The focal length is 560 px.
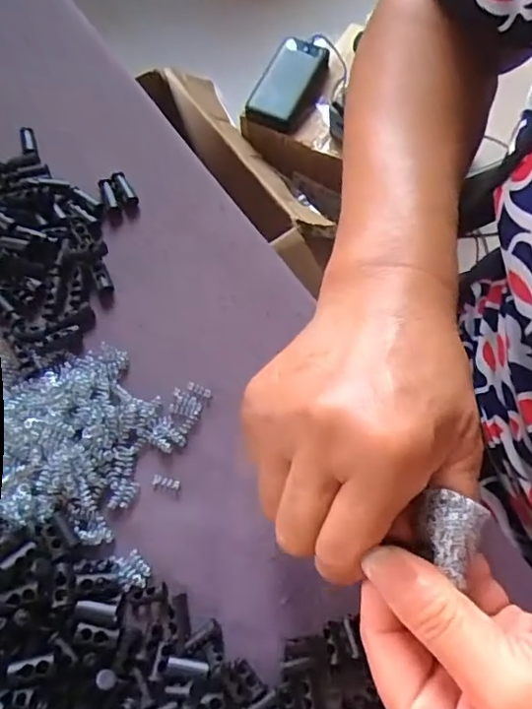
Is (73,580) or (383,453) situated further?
(73,580)

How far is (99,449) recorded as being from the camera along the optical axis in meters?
0.274

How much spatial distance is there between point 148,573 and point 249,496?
5.7 cm

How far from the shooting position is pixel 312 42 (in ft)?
2.795

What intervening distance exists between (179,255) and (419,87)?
0.153m

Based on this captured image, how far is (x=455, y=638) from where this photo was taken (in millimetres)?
168

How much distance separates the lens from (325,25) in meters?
1.640

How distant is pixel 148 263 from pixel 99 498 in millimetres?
135

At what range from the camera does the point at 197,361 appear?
294 mm

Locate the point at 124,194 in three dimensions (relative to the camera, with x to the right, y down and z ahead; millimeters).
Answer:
(-86, -97, 338)

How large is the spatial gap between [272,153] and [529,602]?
731 millimetres

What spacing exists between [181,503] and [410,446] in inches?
5.17

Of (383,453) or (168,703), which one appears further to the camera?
(168,703)

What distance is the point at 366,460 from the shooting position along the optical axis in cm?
17.8

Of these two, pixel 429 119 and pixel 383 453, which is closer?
pixel 383 453

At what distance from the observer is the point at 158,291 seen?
31.3 cm

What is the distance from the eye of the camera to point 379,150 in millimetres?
266

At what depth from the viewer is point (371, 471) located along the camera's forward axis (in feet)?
0.586

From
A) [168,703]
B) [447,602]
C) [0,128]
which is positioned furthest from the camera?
[0,128]

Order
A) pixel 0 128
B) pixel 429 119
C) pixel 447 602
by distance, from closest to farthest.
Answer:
pixel 447 602
pixel 429 119
pixel 0 128

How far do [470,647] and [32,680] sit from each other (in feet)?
0.567

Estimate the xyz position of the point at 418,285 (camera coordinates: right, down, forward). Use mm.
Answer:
(61, -28, 224)

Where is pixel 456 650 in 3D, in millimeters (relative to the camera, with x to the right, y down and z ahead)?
(57, 89, 167)
